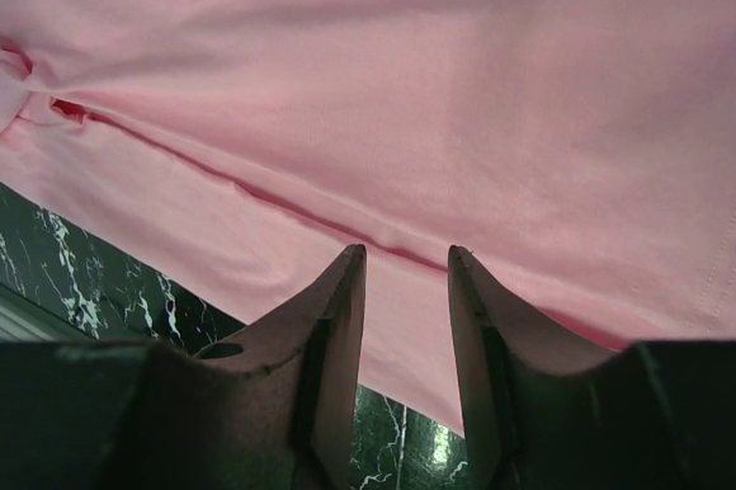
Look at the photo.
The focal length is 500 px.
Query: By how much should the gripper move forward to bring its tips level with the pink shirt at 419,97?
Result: That'd be 3 inches.
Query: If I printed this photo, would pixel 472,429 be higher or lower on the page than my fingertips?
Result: In the photo, pixel 472,429 appears lower than the fingertips.
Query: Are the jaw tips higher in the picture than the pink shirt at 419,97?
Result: No.
